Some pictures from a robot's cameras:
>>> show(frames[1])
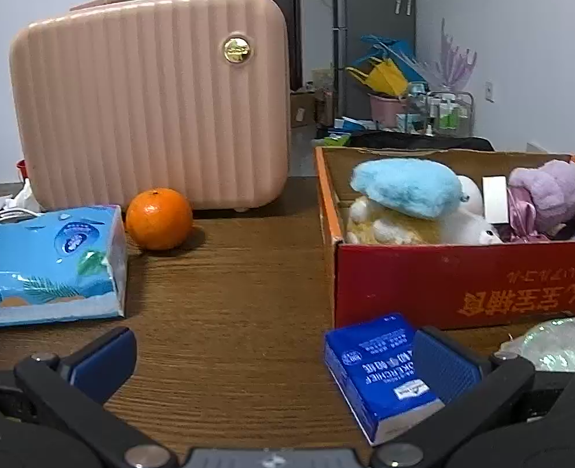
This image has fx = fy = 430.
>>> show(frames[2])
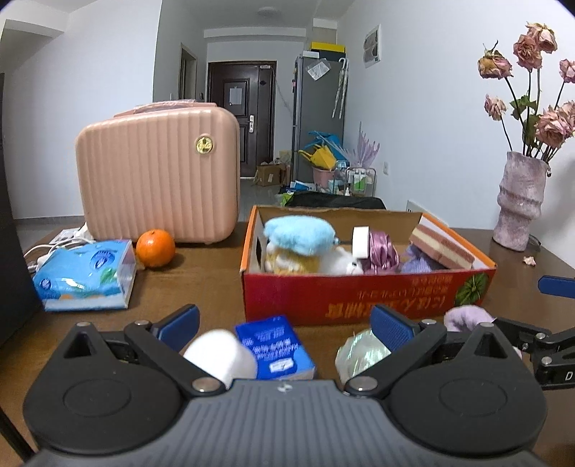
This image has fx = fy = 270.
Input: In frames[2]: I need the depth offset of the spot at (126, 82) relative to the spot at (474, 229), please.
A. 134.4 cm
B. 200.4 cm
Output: A
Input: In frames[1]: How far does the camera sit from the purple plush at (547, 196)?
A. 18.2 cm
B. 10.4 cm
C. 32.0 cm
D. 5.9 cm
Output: C
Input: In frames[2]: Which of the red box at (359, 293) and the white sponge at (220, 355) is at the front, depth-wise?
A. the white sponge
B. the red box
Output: A
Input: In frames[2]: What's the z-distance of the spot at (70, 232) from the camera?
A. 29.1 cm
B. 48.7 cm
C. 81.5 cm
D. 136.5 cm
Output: B
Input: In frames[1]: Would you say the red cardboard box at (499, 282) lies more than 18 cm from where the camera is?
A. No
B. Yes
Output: B
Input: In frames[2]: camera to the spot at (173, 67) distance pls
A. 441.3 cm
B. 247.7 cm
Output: B
